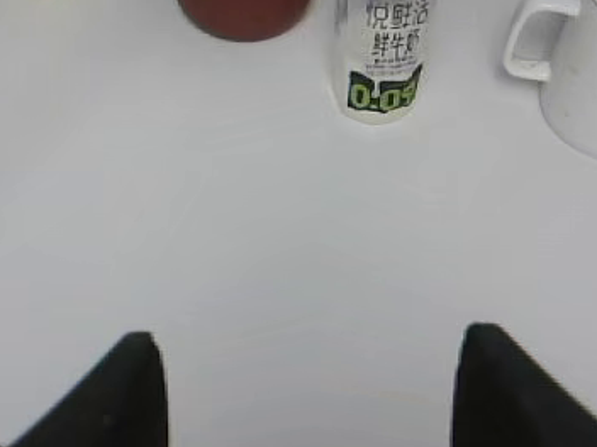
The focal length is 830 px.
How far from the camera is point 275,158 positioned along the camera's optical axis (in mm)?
457

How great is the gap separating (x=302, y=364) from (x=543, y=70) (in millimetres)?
222

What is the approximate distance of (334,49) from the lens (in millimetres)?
472

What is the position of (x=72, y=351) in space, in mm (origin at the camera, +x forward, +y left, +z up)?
(385, 103, -59)

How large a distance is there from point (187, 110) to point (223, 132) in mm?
27

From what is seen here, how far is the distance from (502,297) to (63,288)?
21.3 centimetres

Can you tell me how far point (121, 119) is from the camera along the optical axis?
1.559 feet

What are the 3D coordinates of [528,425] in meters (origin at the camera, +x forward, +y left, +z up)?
(0.091, -0.025, -0.022)

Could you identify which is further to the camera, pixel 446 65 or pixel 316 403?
pixel 446 65

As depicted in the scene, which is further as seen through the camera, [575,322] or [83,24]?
[83,24]

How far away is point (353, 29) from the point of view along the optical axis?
1.434 ft

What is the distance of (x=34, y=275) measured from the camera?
41.1 centimetres

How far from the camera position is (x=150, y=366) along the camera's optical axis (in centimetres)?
11.2

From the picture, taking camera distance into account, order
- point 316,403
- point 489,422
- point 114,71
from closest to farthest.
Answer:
point 489,422, point 316,403, point 114,71

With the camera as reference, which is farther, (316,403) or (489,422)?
(316,403)

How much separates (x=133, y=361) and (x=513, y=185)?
14.46 inches

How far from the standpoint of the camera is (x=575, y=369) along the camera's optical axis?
0.380m

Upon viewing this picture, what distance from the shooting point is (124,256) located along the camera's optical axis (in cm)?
41.7

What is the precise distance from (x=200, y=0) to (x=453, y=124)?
0.166m

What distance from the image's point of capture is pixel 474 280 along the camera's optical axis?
0.409m

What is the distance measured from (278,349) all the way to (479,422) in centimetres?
27.9

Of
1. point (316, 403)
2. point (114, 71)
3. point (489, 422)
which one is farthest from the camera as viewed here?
point (114, 71)

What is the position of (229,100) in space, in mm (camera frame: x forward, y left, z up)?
(484, 40, 71)
